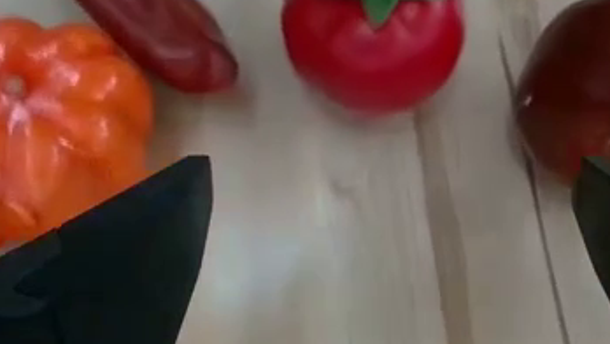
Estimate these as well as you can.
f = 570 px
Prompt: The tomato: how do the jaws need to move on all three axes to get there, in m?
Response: 0.005 left; 0.013 up; 0.082 forward

